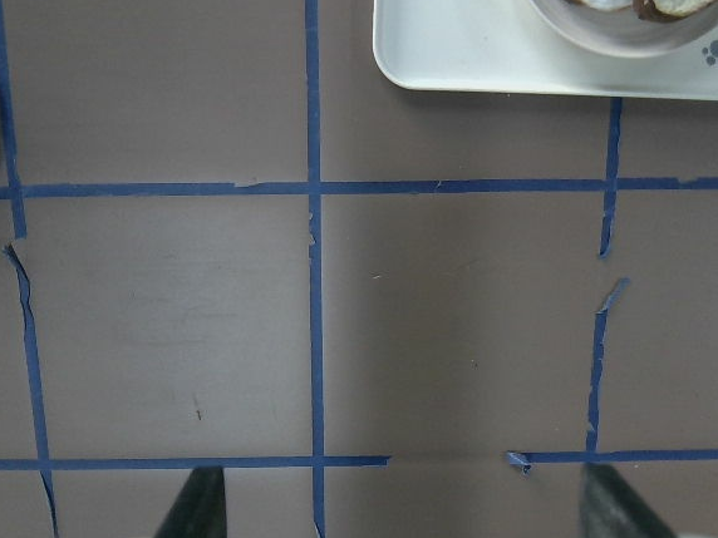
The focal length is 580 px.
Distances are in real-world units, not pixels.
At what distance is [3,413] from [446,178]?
1.393ft

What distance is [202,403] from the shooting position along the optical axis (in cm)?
49.7

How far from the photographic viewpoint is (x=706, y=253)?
478 mm

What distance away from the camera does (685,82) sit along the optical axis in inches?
18.06

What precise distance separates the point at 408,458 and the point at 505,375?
11.1cm

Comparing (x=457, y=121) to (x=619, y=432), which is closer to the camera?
(x=457, y=121)

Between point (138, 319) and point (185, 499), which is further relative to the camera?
point (138, 319)

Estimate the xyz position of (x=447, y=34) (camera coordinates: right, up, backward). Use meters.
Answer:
(0.068, 0.180, -0.448)

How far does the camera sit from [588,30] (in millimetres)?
450

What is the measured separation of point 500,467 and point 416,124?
0.303 metres

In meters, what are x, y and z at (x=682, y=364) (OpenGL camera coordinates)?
(0.273, -0.081, -0.494)

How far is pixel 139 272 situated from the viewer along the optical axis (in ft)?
1.563

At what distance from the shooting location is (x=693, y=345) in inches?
19.33

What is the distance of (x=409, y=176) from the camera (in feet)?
1.534

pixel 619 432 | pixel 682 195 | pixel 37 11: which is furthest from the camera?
pixel 619 432

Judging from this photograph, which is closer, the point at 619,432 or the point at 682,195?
the point at 682,195

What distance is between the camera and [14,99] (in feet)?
1.478

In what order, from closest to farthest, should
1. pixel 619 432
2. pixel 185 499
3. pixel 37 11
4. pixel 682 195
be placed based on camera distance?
1. pixel 185 499
2. pixel 37 11
3. pixel 682 195
4. pixel 619 432

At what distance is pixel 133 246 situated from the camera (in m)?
0.473

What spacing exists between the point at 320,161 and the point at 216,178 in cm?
8.5

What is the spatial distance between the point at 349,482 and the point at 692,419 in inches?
11.89

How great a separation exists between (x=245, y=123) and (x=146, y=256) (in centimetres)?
13.5

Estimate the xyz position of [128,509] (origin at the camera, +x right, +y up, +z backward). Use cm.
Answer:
(-20.4, -21.4, -51.3)
